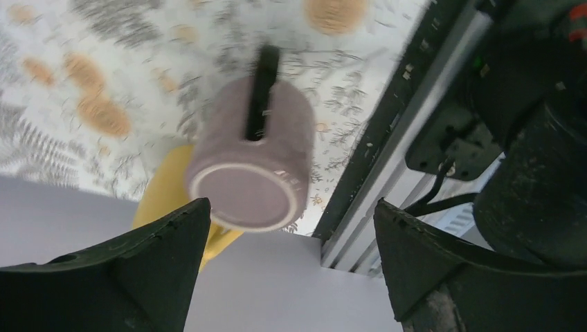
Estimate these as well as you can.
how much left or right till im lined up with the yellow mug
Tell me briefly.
About 0.102 meters to the left, I think.

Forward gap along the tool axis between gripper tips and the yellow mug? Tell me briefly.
Something like 0.055 meters.

